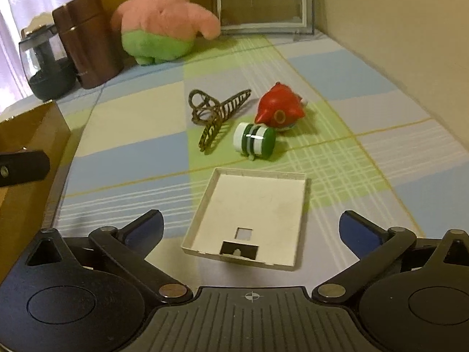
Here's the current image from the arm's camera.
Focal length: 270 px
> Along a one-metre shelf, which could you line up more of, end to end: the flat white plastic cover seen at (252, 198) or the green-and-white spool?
the green-and-white spool
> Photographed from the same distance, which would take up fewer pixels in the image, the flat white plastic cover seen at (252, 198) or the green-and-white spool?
the green-and-white spool
